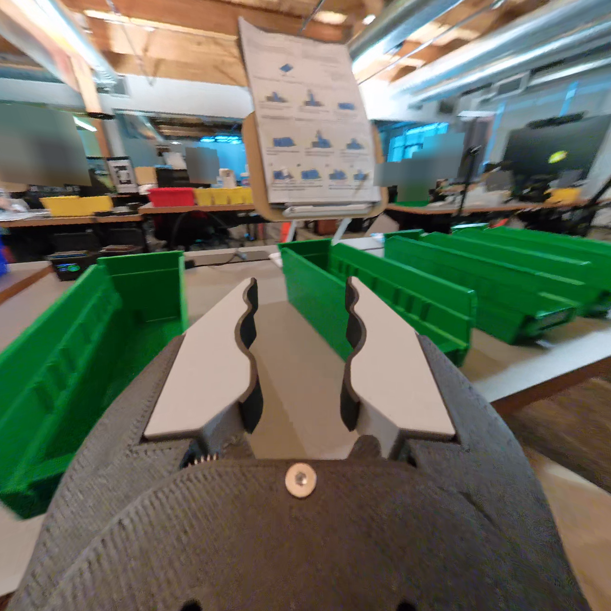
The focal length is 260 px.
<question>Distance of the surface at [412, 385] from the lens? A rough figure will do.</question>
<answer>approximately 7 centimetres</answer>
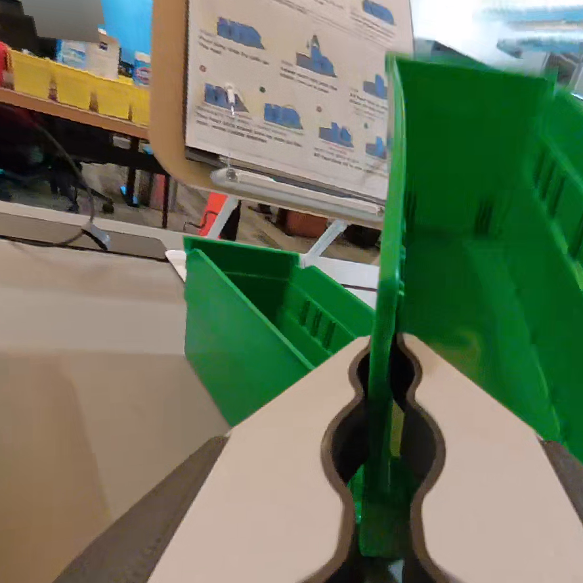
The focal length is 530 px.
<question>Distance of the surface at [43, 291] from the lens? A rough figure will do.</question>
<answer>approximately 55 centimetres</answer>
